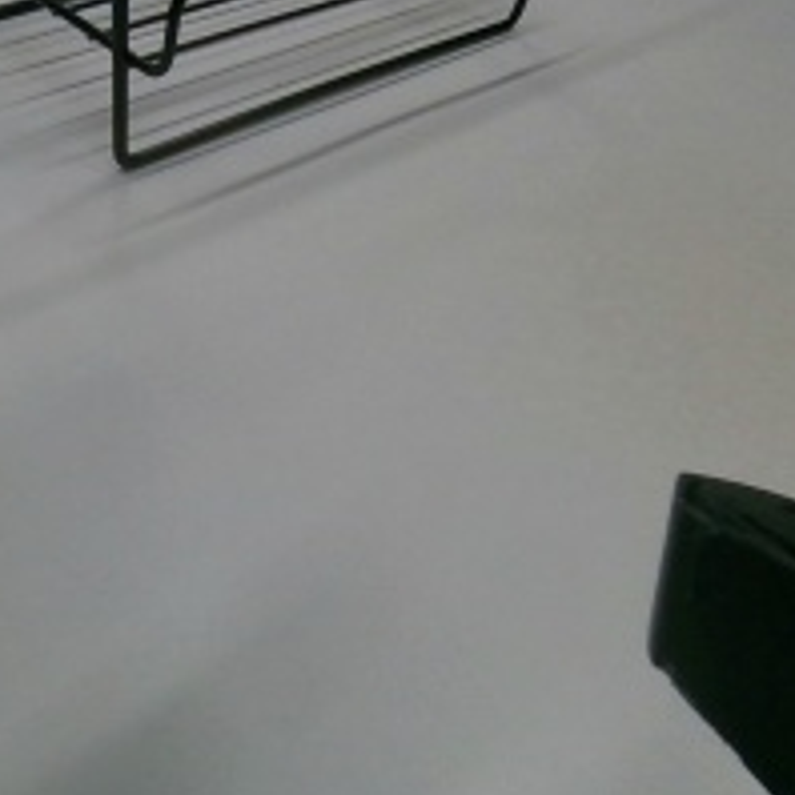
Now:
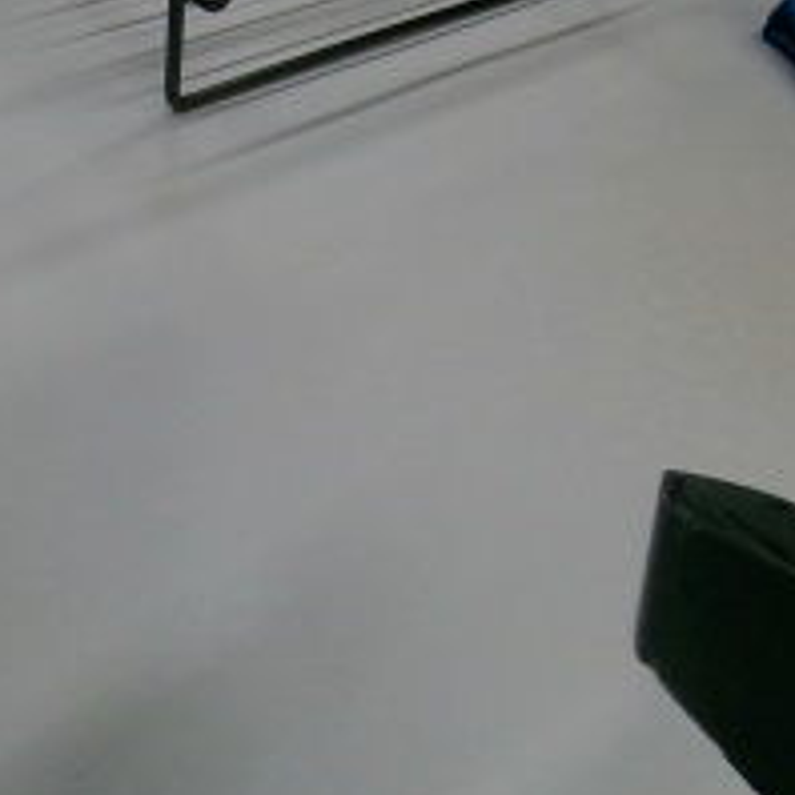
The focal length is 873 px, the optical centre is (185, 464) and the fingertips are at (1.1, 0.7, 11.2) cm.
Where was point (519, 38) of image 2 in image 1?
[457, 88]
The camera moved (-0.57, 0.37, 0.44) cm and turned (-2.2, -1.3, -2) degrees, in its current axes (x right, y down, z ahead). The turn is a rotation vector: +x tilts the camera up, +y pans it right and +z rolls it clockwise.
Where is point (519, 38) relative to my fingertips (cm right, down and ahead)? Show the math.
In image 1: (457, 88)
Lens distortion: small
Corrected for the turn = (457, 88) rotated by (2.2, 1.3, 2) degrees = (498, 55)
Disparity in x = 498 - 519 = -21 px
Pixels from centre = 498 - 185 = 313 px
Depth = (focal length * move right - pixels from centre * move ahead) / disparity = (873 * (-0.57) - 313 * 0.44) / (-21) = (-497.61 - 137.72) / (-21) = -635.33 / (-21) = 30.3 cm
Right of the camera: about 11.7 cm
Down from the camera: about -15.0 cm
Offset = (right, down, depth) - fingertips = (11.7, -15.0, 30.3) - (1.1, 0.7, 11.2) = (10.6, -15.7, 19.1) cm
Would closing now pinch that exact spot? no
